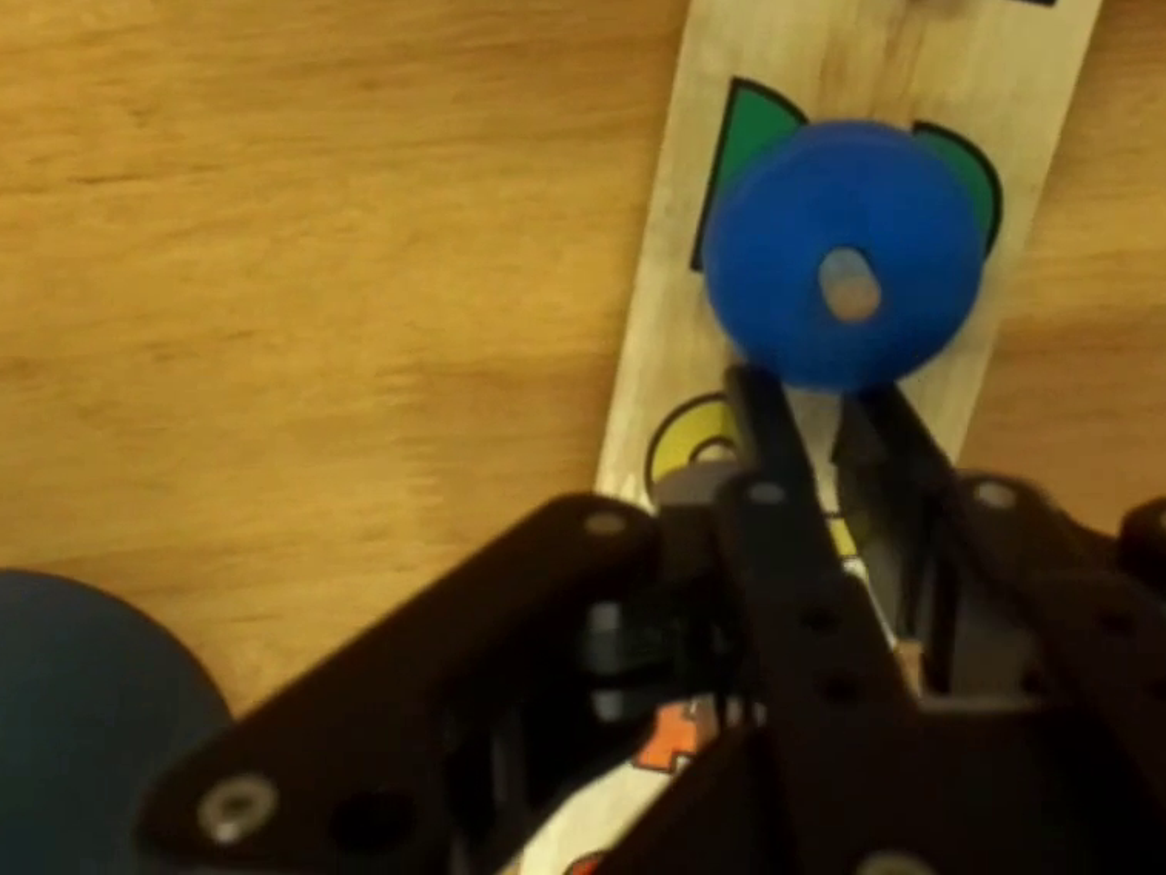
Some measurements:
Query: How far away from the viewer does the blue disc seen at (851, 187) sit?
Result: about 0.155 m
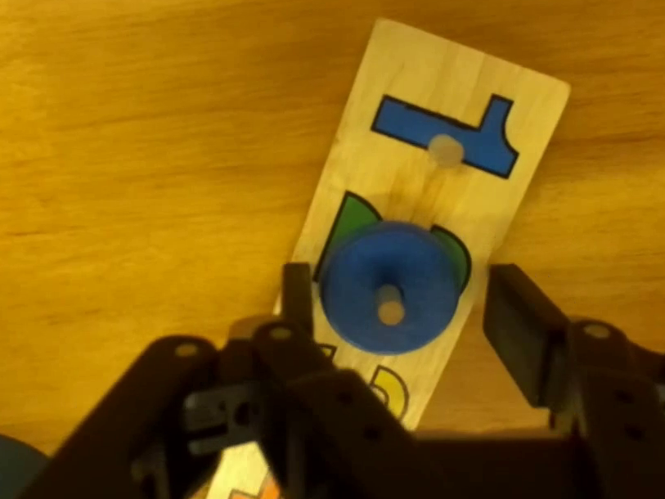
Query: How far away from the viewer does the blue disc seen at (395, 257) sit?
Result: about 0.162 m
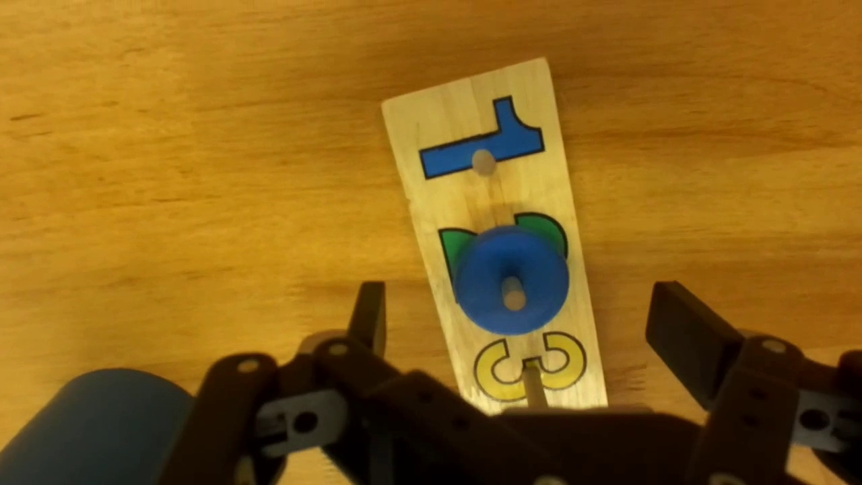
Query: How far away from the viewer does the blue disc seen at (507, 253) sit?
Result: about 0.169 m
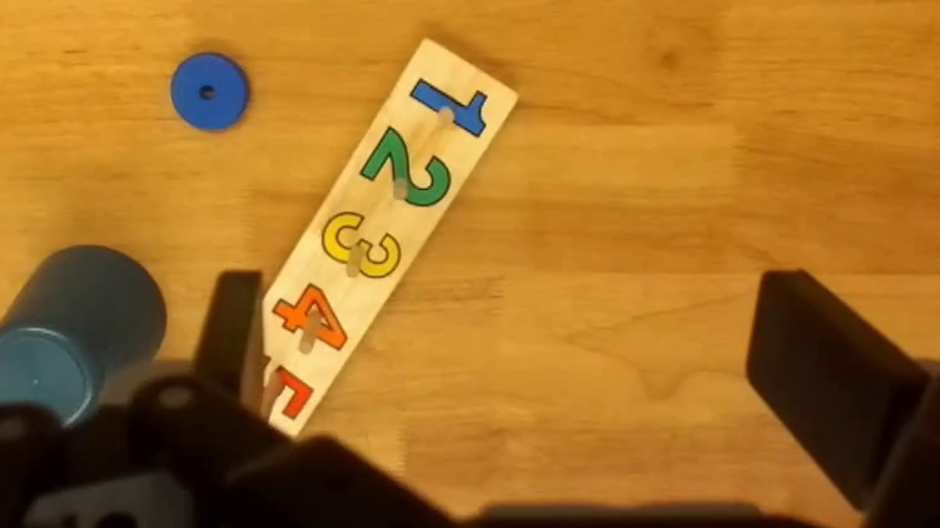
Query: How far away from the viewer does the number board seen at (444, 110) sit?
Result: about 0.450 m
